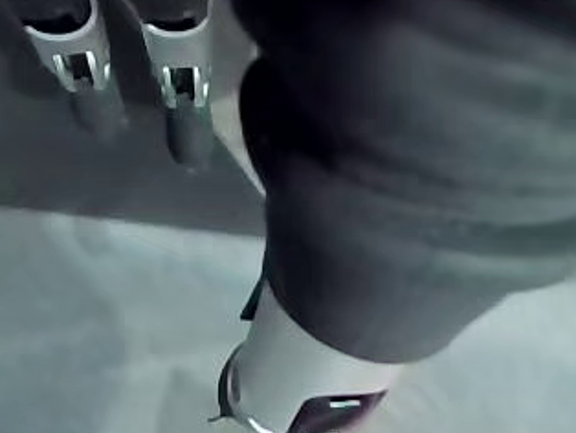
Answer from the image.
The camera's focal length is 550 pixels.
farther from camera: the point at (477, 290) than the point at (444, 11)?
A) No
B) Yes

B

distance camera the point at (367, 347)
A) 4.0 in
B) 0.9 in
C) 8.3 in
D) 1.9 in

A

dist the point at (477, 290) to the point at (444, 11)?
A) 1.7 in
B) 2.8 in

A

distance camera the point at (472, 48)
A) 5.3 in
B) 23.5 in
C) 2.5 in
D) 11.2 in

C

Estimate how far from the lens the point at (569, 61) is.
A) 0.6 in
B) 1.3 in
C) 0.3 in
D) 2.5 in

D

